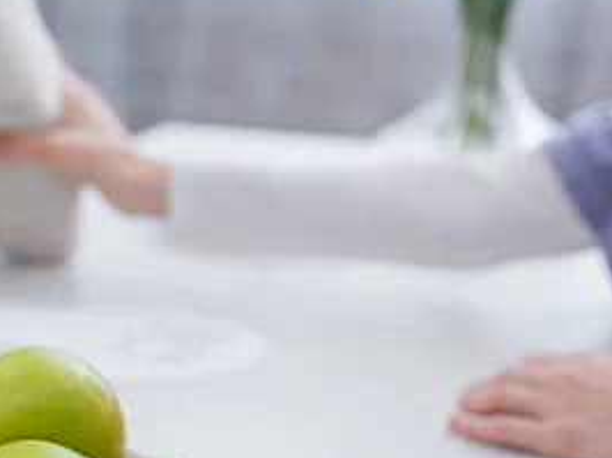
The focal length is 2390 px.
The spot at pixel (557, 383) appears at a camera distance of 1.41 m.
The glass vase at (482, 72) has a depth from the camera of 2.10 m.
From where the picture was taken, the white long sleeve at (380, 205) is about 1.74 m away.
